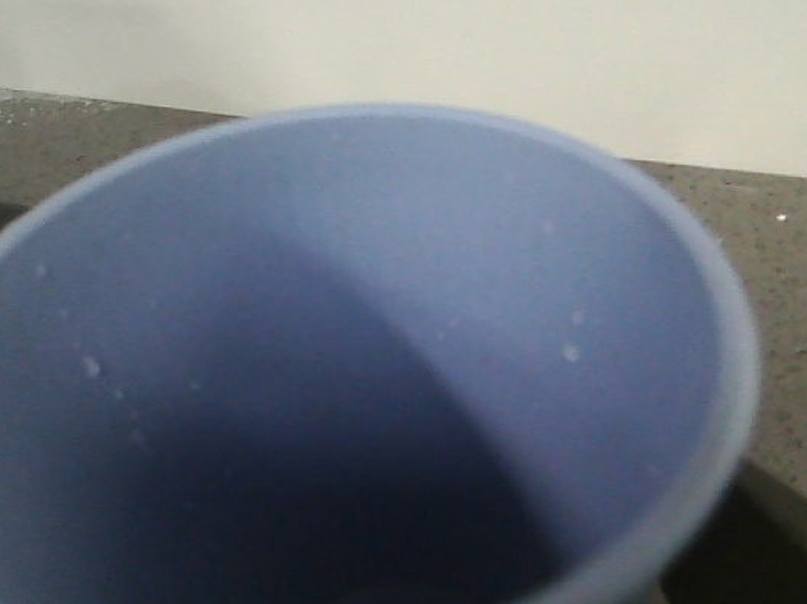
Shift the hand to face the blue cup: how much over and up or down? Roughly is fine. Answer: 0.00 meters left, 0.01 meters up
